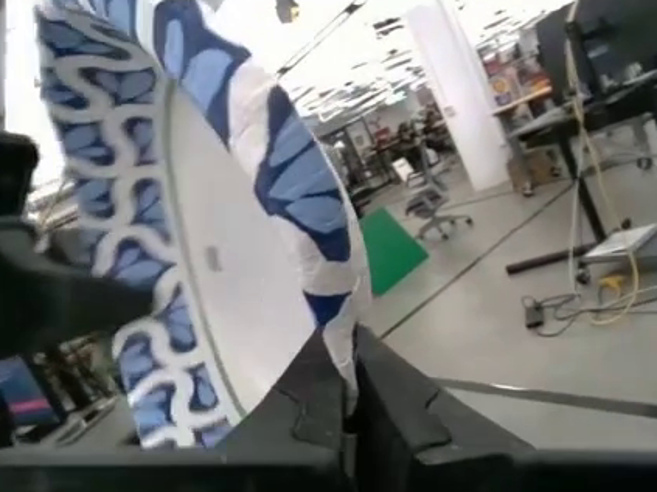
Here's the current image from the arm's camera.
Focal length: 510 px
**Question:** From the camera, how far is the spot at pixel (589, 463)? Give it in centimeters.
**Answer:** Roughly 3.6 cm from the viewpoint.

**Question:** Relative to the spot at pixel (294, 412), how far back does the spot at pixel (578, 309) sit? Give it in centimeters.
**Answer:** The spot at pixel (578, 309) sits 286.4 cm further back.

**Question:** depth check: the spot at pixel (493, 30) beyond the spot at pixel (224, 418)? (yes/no)
**Answer:** Yes

**Question:** How much distance separates the camera from the spot at pixel (541, 325)? Give it in centimeters.
**Answer:** Its depth is about 296.4 cm.

**Question:** How far back from the lens is the spot at pixel (339, 253)? Give it in centimeters.
**Answer:** It's about 8.2 cm away.

